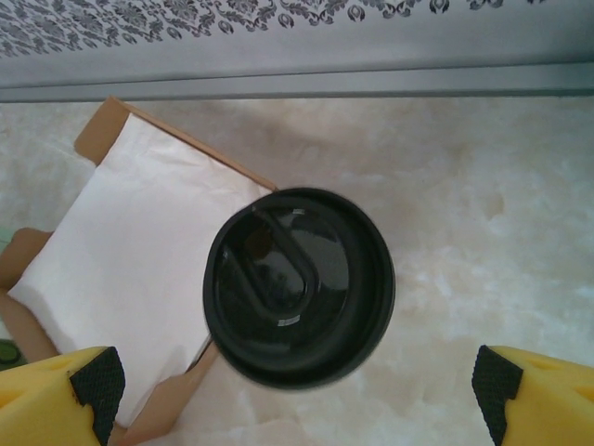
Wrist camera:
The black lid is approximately 9 centimetres in width.
